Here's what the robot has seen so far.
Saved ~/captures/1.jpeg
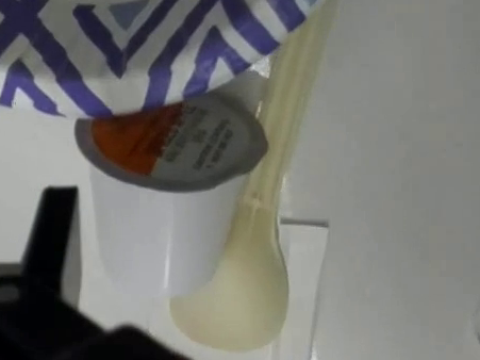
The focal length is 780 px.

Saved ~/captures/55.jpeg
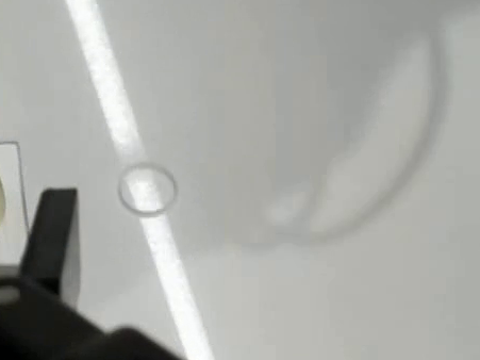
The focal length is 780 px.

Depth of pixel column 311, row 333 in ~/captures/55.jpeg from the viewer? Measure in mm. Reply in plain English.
The camera is 411 mm from pixel column 311, row 333 in ~/captures/55.jpeg.

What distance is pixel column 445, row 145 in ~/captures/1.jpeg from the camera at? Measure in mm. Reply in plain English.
Looks like 225 mm.

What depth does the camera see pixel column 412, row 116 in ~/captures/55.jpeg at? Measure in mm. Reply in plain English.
Around 358 mm.

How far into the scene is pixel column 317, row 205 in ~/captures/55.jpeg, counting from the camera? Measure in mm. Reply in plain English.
377 mm from the camera.

